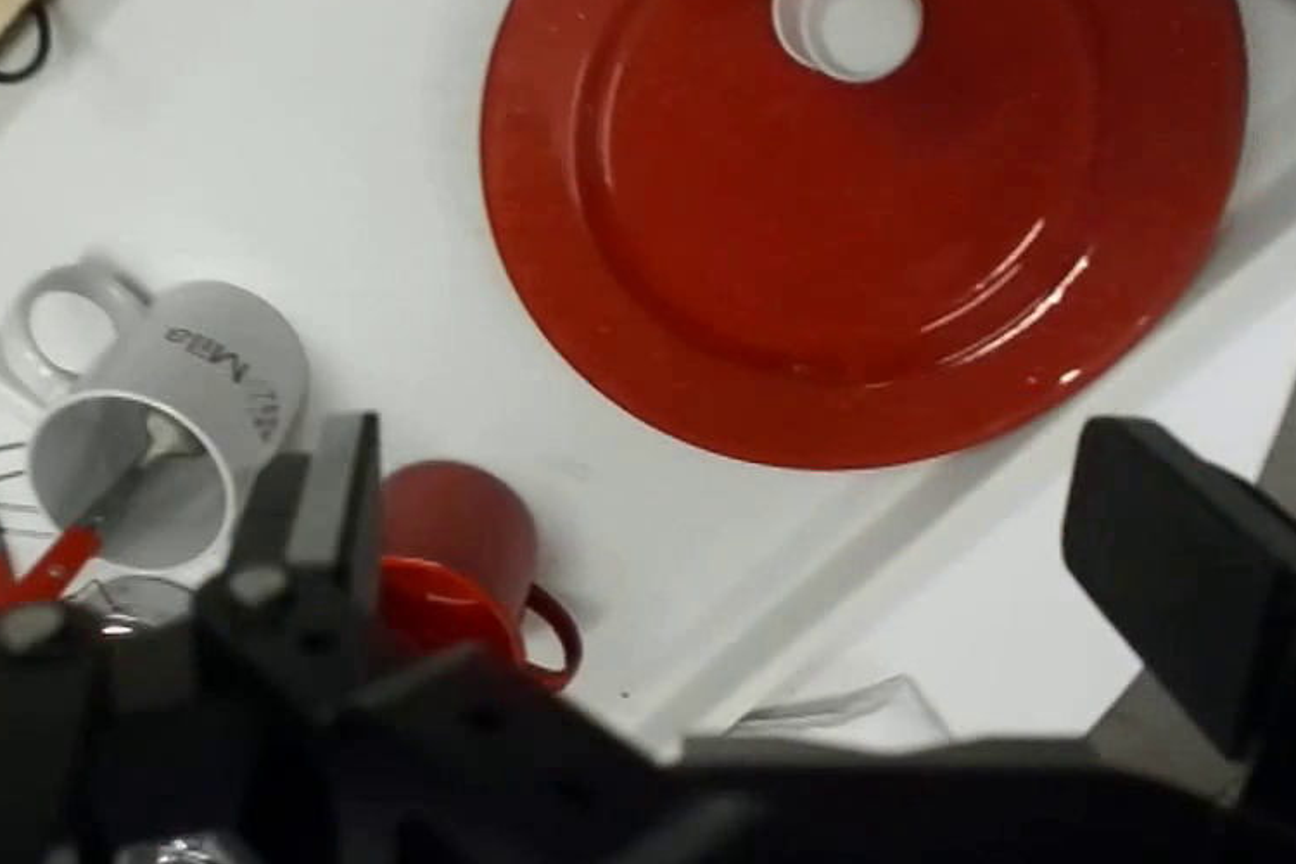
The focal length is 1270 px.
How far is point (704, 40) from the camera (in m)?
0.459
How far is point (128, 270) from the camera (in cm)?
53.8
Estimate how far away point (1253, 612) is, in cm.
12.6
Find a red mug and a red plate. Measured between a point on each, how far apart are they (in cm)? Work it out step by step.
Red mug: at (458, 541), depth ~ 49.8 cm
Red plate: at (835, 270), depth ~ 48.4 cm
Offset in the image plane ~ 17.9 cm
Depth offset = 49.8 - 48.4 = 1.4 cm
Distance = sqrt(offset in the image plane**2 + depth offset**2) = sqrt(17.9**2 + 1.4**2) = 18.0 cm
